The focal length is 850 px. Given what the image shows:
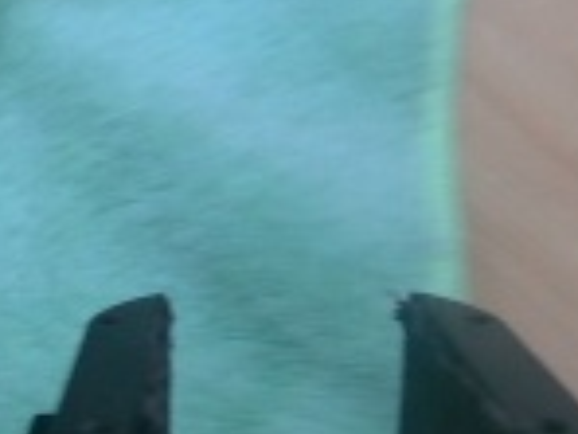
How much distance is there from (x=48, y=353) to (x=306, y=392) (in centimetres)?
5.0

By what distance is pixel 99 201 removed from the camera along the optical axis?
0.175m

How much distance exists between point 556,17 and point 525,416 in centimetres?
14.7

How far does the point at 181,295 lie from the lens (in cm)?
16.5

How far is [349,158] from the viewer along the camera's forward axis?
0.182m

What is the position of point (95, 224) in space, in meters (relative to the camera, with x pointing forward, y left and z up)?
(0.173, 0.040, -0.002)

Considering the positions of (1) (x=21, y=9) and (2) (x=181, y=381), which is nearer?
(2) (x=181, y=381)

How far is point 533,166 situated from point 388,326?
0.048 metres

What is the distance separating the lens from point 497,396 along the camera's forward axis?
0.260ft

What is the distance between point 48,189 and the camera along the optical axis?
178 millimetres

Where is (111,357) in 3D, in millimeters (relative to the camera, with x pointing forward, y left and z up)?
(88, 19, -15)

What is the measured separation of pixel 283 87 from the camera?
0.627 feet

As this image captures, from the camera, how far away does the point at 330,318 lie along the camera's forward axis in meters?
0.162

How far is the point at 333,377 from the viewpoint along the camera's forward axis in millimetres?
156

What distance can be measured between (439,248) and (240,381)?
4.8 cm

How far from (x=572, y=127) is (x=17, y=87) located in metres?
0.120

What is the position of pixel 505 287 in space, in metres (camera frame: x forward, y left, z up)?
(0.167, -0.041, -0.014)

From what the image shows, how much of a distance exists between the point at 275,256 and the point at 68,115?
2.21 inches

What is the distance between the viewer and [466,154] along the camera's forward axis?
184mm
